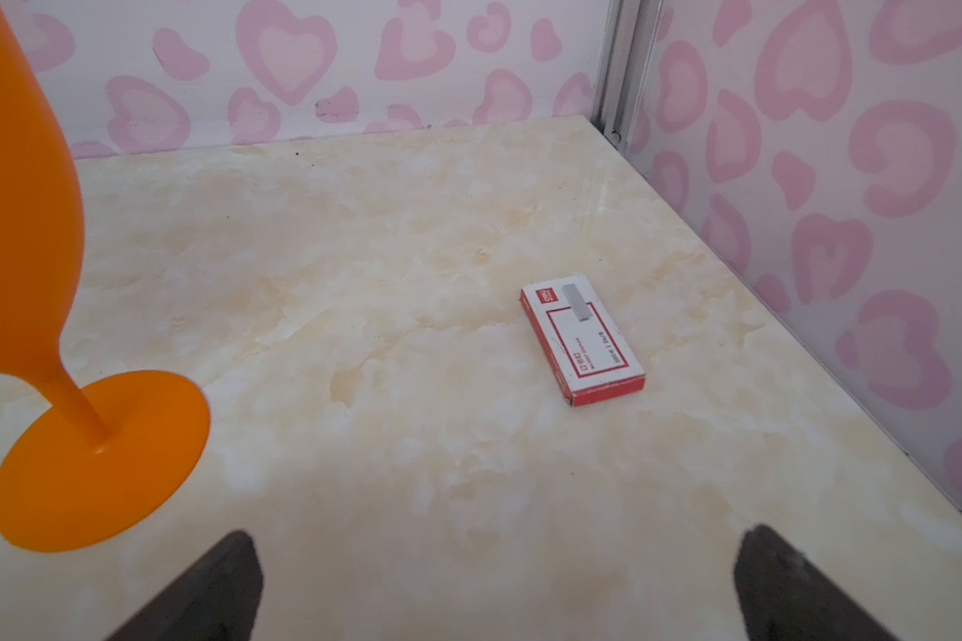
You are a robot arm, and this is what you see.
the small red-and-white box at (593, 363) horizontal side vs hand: right
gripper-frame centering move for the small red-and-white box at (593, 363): right by 4.7 centimeters / down by 5.2 centimeters
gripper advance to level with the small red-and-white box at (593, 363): 13.3 centimeters
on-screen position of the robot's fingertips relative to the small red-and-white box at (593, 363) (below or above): below
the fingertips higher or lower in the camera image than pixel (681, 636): higher
